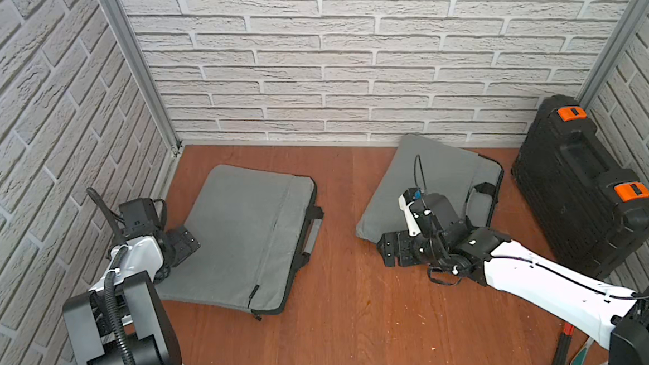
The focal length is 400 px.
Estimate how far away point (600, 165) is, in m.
0.83
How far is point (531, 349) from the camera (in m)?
0.86
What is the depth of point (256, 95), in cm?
114.1
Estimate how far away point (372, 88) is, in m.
1.13
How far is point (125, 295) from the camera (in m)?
0.47
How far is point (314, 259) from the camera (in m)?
0.99
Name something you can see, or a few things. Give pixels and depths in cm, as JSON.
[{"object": "black tool case orange latches", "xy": [585, 205], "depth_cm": 85.5}]
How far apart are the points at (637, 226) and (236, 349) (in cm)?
81.9
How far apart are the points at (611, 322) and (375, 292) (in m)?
0.54
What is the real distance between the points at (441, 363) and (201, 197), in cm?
71.5
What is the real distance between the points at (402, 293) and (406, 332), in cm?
9.0
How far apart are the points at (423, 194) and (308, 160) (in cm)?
51.5
